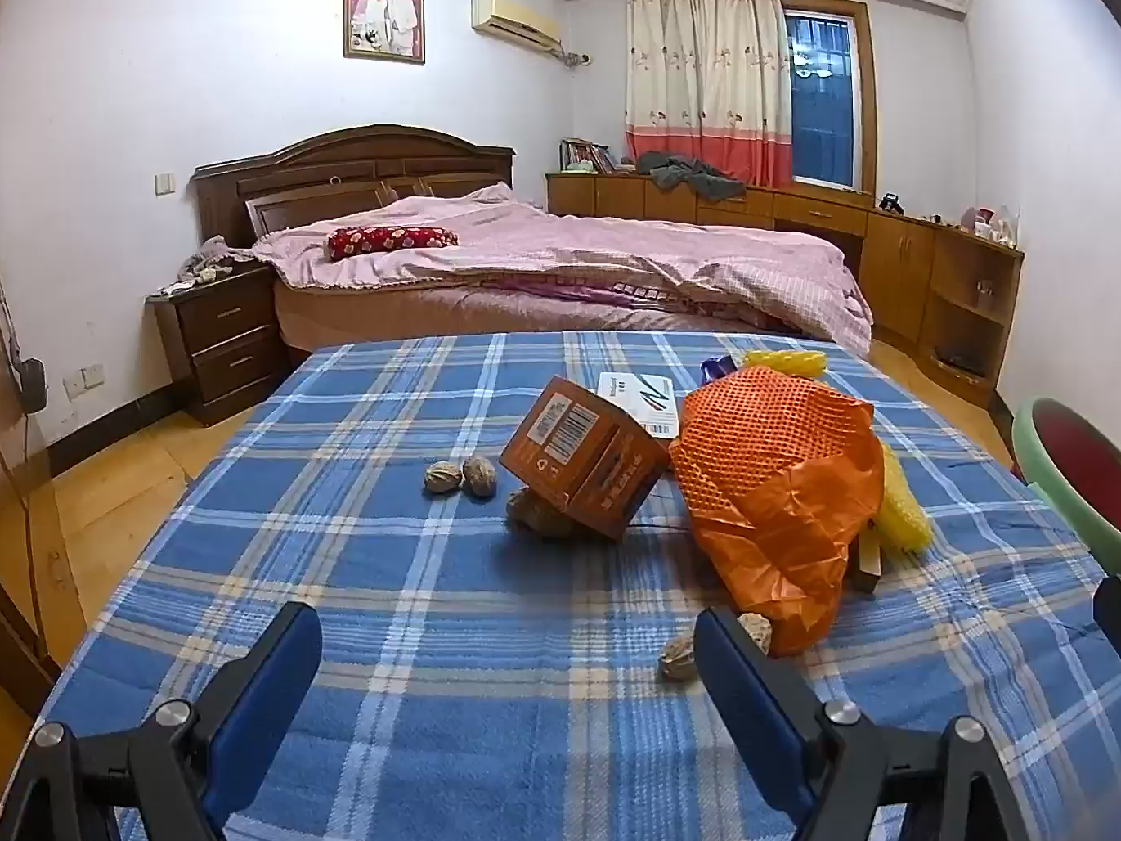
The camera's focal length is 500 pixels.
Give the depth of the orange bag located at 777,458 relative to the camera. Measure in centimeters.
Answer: 17.5
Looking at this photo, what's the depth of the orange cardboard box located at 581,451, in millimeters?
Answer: 191
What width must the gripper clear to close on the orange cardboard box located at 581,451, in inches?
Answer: 2.3
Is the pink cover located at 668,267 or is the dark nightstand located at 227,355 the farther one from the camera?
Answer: dark nightstand
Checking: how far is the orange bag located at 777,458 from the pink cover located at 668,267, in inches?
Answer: 35.4
